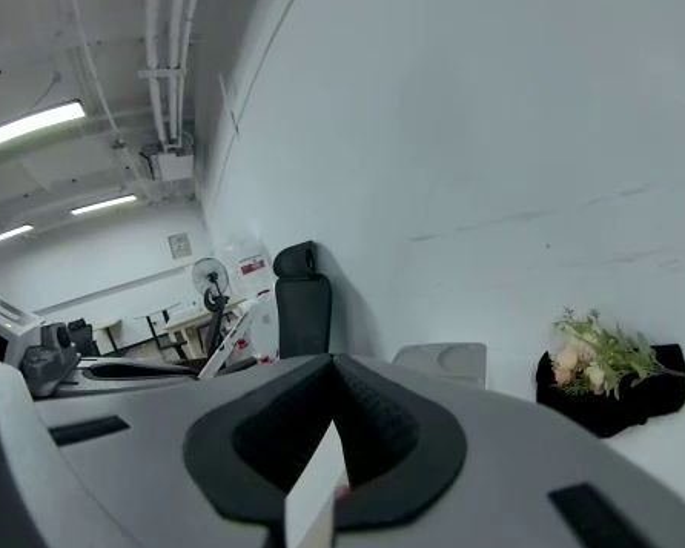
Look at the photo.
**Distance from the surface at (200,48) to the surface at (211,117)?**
0.75 m.

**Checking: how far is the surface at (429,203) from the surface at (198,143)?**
3.66 m.

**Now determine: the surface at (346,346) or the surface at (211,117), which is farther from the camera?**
The surface at (211,117).

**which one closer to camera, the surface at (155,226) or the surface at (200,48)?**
The surface at (200,48).

